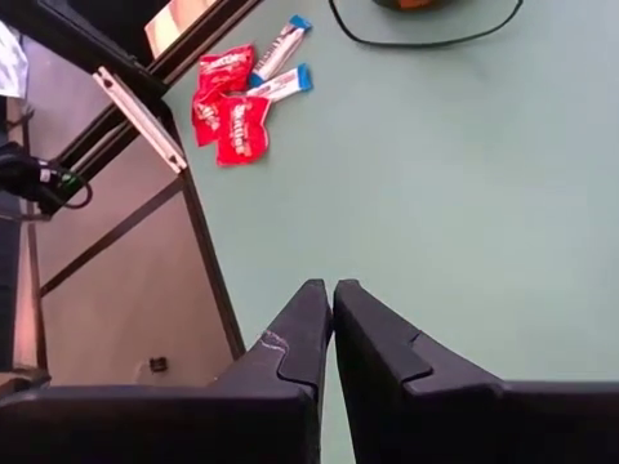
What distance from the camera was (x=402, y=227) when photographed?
371 mm

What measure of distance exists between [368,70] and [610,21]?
0.652ft

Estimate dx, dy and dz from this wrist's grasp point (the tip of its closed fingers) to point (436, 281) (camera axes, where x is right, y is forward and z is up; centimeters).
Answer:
(9.6, 23.6, -2.2)

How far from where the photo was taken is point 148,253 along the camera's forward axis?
67.31 inches

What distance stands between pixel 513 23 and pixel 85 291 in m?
1.956

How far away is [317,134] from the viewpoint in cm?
43.9

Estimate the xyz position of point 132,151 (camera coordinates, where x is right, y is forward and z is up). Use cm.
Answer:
(-25.1, 58.9, 11.4)

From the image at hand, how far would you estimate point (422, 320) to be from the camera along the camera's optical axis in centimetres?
34.4

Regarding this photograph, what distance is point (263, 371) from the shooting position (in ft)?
0.203

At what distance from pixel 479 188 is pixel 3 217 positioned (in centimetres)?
258.7

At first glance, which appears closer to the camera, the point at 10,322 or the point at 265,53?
the point at 265,53

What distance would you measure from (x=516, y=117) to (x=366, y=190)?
5.35 inches

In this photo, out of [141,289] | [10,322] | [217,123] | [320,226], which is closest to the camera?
[320,226]

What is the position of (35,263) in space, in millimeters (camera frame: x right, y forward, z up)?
(-1429, 2144, -165)

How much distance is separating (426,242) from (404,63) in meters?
0.179

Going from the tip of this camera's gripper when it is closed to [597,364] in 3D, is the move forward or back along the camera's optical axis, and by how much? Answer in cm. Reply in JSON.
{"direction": "forward", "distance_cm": 17.3}

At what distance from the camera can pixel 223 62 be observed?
0.517 m

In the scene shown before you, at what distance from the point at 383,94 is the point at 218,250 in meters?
0.238

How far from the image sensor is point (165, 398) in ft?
0.111

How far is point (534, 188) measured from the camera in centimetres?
32.6

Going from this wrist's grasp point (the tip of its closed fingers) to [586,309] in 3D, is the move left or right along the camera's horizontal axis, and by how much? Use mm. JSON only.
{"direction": "right", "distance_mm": 182}

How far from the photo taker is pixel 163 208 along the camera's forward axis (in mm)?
1731

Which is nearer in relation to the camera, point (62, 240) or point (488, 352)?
point (488, 352)

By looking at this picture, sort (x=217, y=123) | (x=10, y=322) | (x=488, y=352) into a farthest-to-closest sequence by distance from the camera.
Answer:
(x=10, y=322) > (x=217, y=123) > (x=488, y=352)

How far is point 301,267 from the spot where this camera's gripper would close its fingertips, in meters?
0.302

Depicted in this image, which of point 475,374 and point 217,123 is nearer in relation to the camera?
point 475,374

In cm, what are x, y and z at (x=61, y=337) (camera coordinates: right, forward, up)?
(-112.8, 187.3, -47.8)
